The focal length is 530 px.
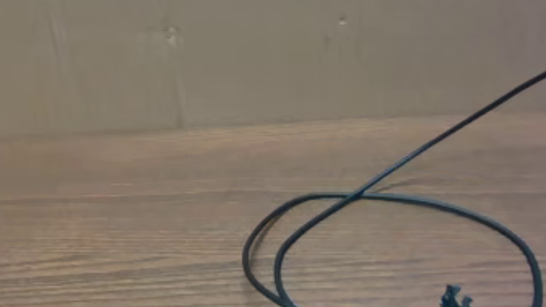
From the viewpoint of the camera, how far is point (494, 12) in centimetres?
58.1

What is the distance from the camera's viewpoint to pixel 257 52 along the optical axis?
2.012ft

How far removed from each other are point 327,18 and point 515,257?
31.0 cm

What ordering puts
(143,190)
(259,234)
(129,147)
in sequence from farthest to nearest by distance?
(129,147) > (143,190) > (259,234)

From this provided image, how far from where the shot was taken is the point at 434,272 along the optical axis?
0.393 meters

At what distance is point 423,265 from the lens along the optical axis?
15.78 inches

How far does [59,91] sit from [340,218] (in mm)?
405

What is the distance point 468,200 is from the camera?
470mm

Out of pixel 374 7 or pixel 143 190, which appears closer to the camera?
pixel 143 190

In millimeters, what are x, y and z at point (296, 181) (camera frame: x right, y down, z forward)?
(20, 26, 520)

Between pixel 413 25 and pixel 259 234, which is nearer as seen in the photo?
pixel 259 234

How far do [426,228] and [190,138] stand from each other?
11.66 inches

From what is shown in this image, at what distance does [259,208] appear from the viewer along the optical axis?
48.0 centimetres

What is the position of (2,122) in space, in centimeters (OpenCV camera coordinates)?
(-37.1, -4.2, 67.3)

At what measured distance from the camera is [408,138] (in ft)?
1.902

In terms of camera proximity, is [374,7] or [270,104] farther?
[270,104]

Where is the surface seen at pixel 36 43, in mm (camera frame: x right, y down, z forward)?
(-297, -140, 622)

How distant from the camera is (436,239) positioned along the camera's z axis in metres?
0.425

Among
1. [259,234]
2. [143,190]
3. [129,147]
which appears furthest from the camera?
[129,147]

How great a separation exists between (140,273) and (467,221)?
26.0cm

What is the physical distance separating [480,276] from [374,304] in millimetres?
76

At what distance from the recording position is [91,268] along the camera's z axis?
0.415 metres

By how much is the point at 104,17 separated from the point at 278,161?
0.271 meters
